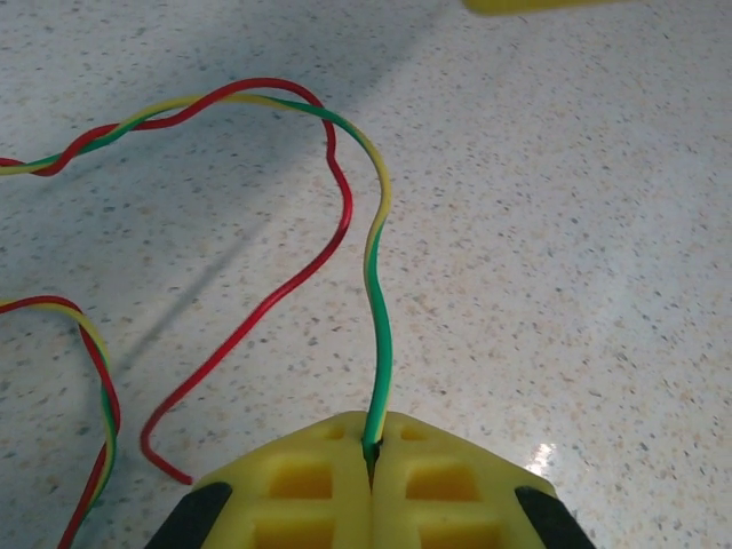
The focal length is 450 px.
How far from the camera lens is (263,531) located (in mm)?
61

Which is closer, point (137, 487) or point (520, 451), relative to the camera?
point (137, 487)

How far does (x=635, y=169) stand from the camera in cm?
27.1

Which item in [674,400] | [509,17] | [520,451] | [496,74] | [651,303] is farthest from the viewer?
[509,17]

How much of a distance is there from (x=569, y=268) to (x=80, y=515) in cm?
23.7

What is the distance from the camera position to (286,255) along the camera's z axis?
21.0 cm

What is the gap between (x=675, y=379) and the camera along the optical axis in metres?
0.21

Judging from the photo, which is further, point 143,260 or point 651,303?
point 651,303

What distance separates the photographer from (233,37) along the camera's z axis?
0.863 feet

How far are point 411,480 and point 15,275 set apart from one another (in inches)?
7.70

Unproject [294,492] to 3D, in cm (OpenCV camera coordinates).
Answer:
(-1.2, 3.7, 7.4)

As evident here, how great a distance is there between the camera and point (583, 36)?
320mm

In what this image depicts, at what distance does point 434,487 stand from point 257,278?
0.480ft

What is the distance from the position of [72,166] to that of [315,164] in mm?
116

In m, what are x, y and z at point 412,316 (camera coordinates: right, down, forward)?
(0.022, 0.020, 0.207)

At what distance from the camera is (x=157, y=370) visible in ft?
0.59

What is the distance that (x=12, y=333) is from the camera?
0.18 meters
